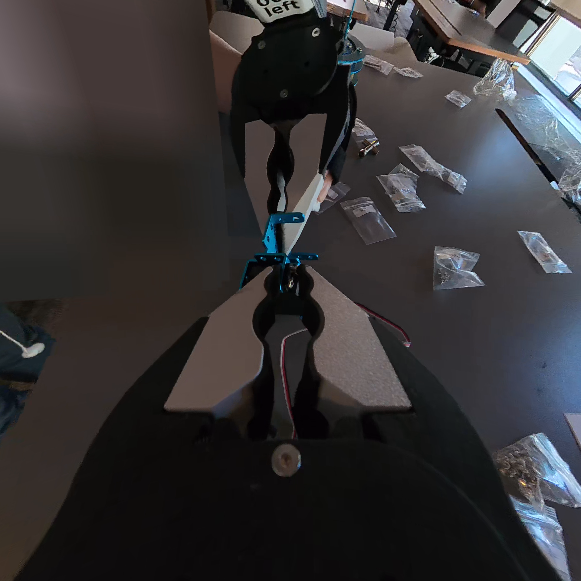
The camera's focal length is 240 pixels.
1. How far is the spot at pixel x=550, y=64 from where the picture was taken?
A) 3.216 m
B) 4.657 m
A
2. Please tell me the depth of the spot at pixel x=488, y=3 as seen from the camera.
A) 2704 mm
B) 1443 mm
A
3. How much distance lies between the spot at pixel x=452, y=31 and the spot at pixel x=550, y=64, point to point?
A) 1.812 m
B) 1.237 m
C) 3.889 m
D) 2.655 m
D
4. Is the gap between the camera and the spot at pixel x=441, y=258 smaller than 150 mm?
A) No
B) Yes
A
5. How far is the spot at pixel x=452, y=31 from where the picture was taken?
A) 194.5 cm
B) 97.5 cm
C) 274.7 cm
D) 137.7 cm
A
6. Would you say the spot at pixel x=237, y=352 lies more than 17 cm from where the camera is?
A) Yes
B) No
B
